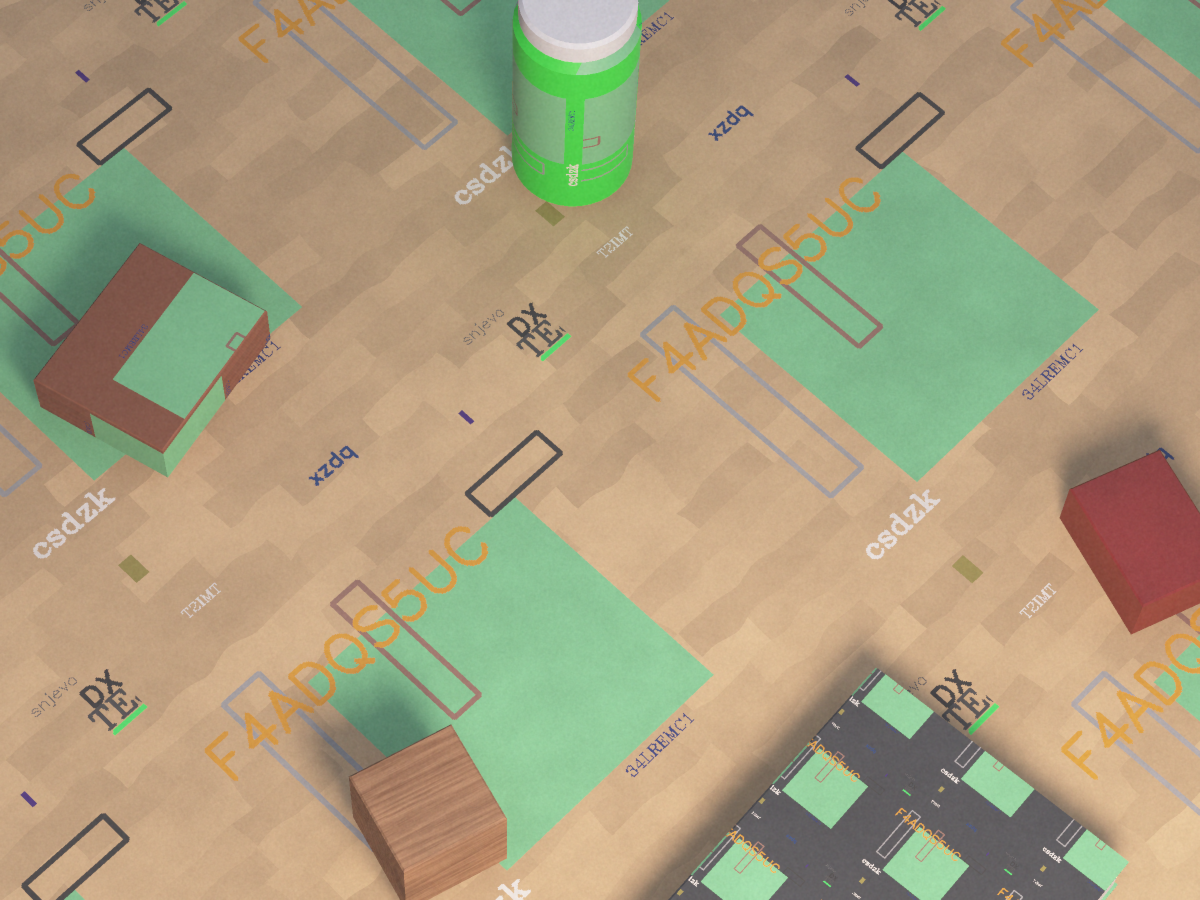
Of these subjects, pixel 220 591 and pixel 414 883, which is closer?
pixel 414 883

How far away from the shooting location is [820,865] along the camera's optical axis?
4.819ft

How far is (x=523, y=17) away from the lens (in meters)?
1.54

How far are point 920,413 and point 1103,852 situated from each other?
10.07 inches

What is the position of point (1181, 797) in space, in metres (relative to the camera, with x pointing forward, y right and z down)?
(1.523, 0.275, 0.165)

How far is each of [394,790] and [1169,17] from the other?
62.1 cm

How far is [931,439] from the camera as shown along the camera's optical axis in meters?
1.61

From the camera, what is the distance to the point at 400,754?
146.5 centimetres

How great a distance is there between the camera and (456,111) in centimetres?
169.1

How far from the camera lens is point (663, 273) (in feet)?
5.41

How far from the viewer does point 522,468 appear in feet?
5.23

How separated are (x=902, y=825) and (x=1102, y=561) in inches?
6.95

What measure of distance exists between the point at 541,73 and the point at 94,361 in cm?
26.1

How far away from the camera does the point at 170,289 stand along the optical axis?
1.60 metres

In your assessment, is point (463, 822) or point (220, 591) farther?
point (220, 591)

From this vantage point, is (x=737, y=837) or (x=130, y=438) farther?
(x=130, y=438)

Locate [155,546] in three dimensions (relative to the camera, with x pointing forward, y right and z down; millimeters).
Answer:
(1569, -217, 47)
